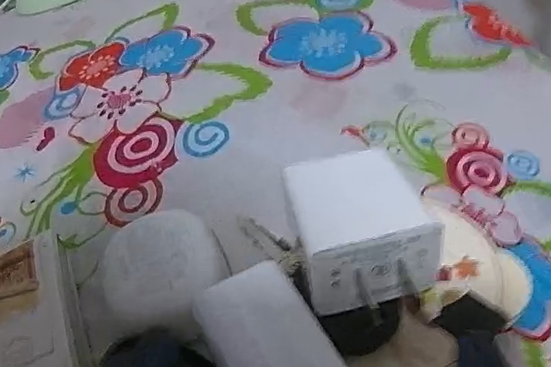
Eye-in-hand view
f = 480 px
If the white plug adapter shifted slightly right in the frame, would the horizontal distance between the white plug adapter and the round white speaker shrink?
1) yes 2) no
2

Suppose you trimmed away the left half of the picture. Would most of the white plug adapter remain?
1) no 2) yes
2

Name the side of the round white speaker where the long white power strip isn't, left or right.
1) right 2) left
1

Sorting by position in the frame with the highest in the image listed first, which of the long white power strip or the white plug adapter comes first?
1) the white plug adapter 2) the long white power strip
1

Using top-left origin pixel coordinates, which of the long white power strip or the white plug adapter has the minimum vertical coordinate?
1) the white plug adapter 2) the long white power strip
1

